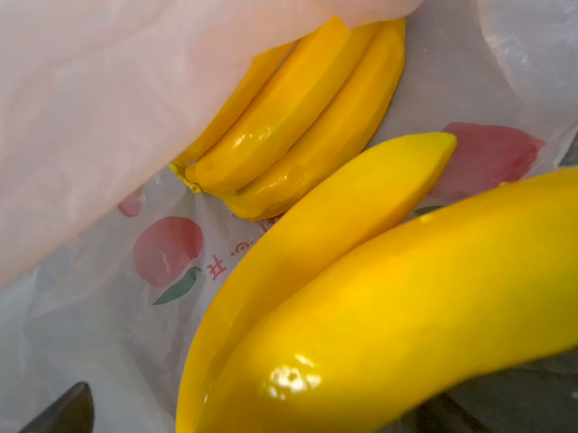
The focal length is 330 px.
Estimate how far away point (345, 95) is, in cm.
17.6
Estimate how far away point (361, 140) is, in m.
0.184
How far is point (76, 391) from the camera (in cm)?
8.8
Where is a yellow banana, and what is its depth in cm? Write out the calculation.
Location: (314, 71)
Edges: (265, 85), (311, 124)
Size in pixels = √((311 - 265)² + (124 - 85)²) = 60 px
Actual size ≈ 3.0 cm
Distance = focal length × actual size / size in pixels = 330 × 3.0 / 60 = 16.5 cm
